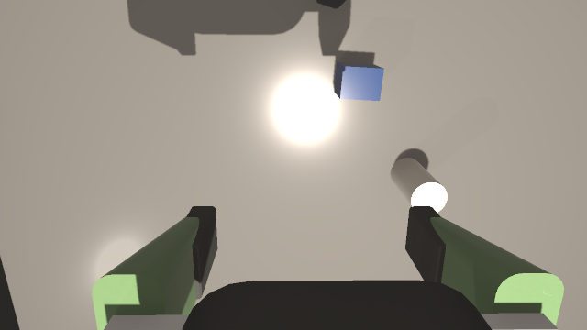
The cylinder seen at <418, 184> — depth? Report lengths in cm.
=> roughly 28.9 centimeters
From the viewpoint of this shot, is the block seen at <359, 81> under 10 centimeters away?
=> nope
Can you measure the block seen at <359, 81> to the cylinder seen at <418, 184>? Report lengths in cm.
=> roughly 8.8 centimeters
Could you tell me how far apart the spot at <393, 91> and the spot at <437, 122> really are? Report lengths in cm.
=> roughly 4.8 centimeters
